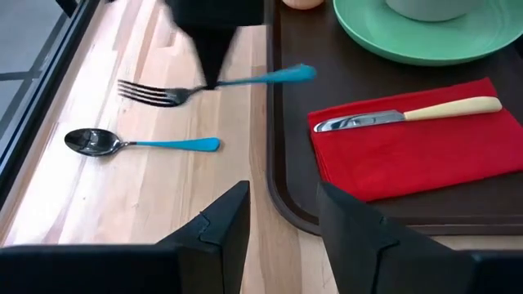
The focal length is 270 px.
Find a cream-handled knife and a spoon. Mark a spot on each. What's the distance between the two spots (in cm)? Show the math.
Cream-handled knife: pixel (476, 105), depth ≈ 30.2 cm
Spoon: pixel (93, 142), depth ≈ 33.8 cm
Difference in the image plane ≈ 46.7 cm
Depth difference = 33.8 - 30.2 = 3.6 cm
Straight-line distance = sqrt(difference in the image plane^2 + depth difference^2) = sqrt(46.7^2 + 3.6^2) = 46.8 cm
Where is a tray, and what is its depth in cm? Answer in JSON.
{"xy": [472, 208], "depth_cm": 26.3}
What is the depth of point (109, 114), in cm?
38.1
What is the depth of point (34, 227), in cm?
31.0
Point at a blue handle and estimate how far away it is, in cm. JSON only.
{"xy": [207, 144], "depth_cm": 33.4}
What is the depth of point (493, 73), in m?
0.335
